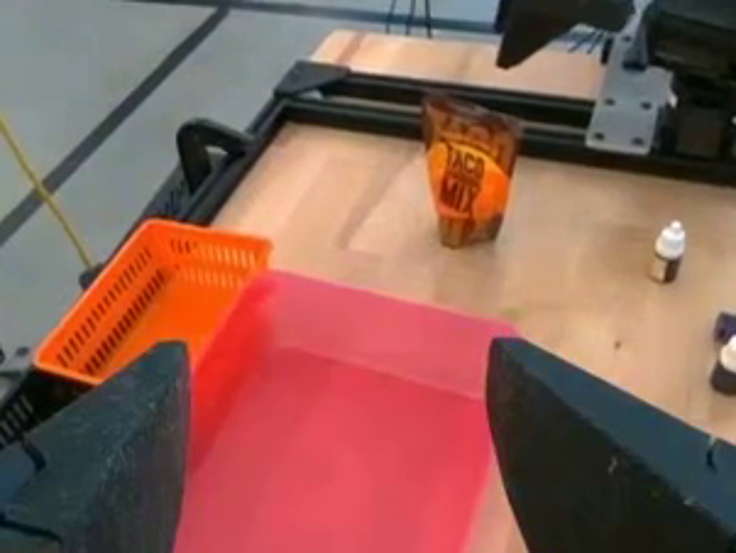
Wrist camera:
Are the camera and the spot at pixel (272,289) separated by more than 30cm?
yes

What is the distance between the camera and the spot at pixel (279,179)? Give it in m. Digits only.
0.707

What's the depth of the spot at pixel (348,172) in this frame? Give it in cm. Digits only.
70.9

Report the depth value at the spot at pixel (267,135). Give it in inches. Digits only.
29.1

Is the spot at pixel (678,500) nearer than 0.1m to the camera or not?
yes

